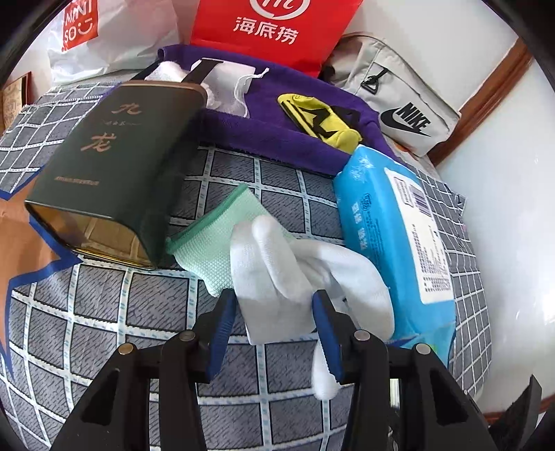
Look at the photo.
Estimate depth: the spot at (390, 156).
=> 24.0 cm
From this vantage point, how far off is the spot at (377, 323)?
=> 10.6 cm
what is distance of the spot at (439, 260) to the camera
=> 13.6 cm
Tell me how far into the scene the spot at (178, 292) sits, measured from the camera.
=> 11.7 cm
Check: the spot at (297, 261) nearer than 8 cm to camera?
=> no
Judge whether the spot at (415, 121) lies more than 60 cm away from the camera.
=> no
